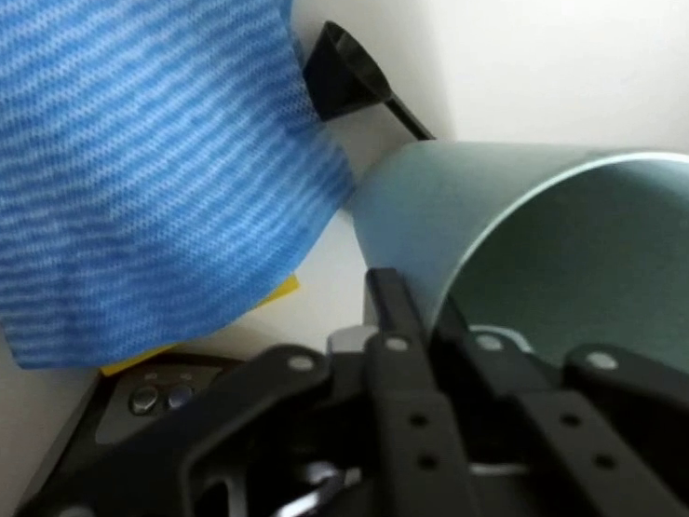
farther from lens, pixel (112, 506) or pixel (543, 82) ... Pixel (543, 82).
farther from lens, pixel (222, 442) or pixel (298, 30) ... Pixel (298, 30).
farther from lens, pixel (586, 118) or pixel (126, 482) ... Pixel (586, 118).
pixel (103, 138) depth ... 7.6 inches.
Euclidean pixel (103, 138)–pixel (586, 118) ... 7.7 inches.
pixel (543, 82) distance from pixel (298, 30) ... 4.0 inches.
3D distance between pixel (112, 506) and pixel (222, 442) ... 0.7 inches.
